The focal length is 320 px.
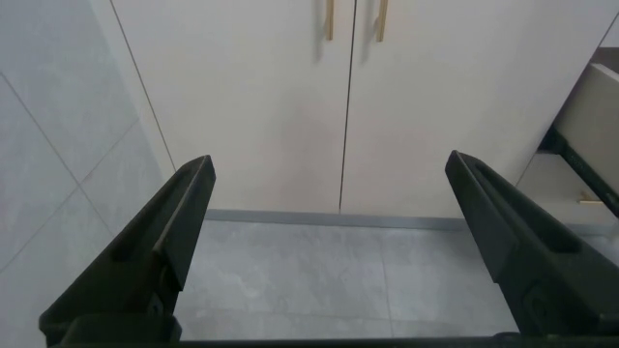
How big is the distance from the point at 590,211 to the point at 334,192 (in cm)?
70.5

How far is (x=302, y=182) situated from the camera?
0.796 meters

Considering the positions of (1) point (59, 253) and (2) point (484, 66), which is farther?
(2) point (484, 66)

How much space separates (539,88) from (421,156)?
257 mm

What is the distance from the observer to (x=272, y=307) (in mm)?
812

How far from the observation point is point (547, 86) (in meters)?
0.596

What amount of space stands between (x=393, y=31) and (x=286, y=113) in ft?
0.839

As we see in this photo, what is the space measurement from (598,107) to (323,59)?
49.0 cm

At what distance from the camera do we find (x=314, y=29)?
1.773 ft

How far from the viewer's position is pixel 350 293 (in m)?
0.839

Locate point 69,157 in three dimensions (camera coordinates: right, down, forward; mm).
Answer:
(-375, -31, 478)

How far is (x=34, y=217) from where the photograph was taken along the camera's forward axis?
1.378 ft

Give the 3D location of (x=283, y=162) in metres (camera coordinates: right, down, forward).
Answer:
(-0.063, -0.034, 0.753)

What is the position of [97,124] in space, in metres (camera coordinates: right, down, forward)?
(-0.372, -0.092, 0.539)

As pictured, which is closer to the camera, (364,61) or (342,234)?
(364,61)

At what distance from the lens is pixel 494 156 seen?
2.355 feet

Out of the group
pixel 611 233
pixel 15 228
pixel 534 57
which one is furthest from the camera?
pixel 611 233

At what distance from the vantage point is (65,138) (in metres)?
0.469

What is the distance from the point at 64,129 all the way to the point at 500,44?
731 mm

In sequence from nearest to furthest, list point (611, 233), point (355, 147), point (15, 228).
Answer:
point (15, 228) < point (355, 147) < point (611, 233)

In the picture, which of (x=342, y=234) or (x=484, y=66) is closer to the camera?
(x=484, y=66)

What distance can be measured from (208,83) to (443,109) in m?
0.477

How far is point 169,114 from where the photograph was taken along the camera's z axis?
666mm
